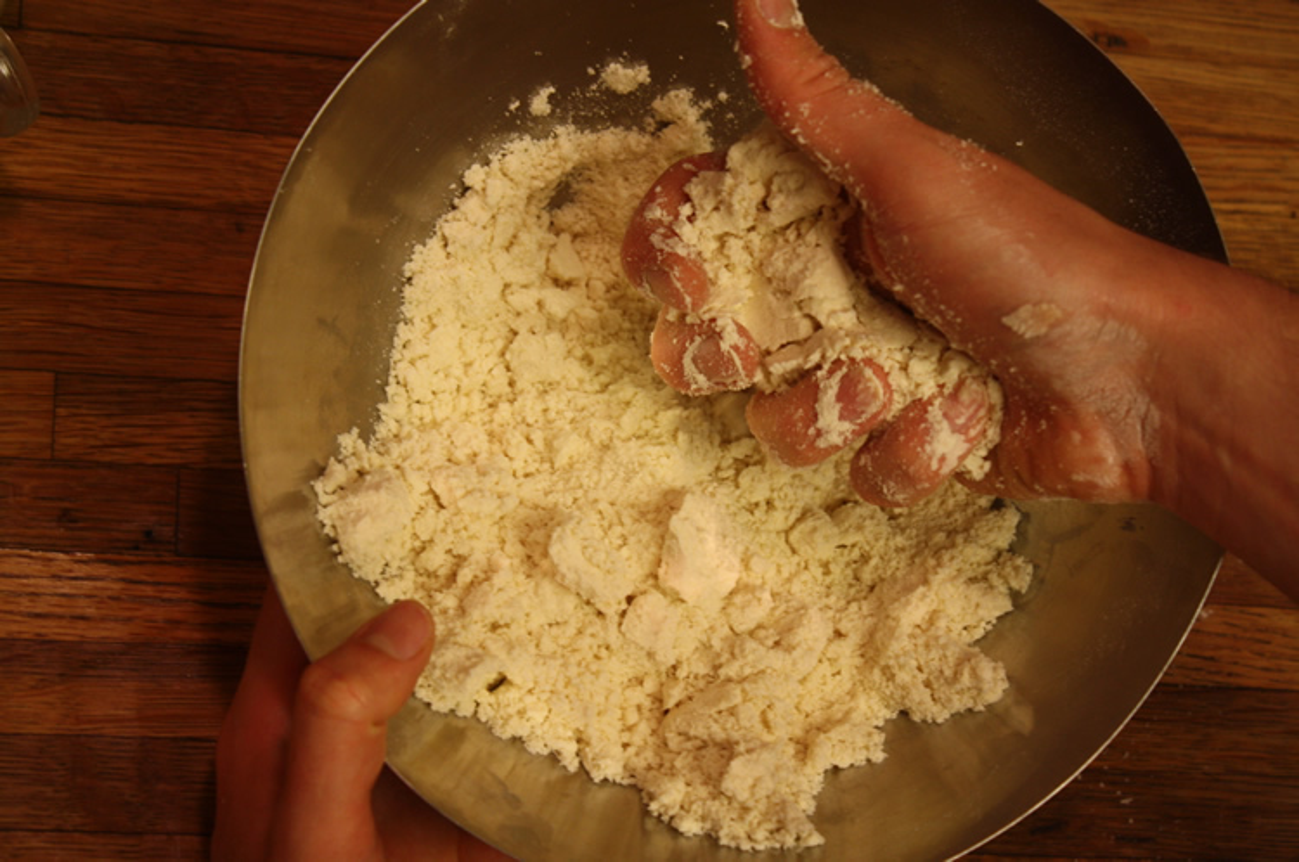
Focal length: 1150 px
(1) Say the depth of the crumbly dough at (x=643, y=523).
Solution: 13 in.
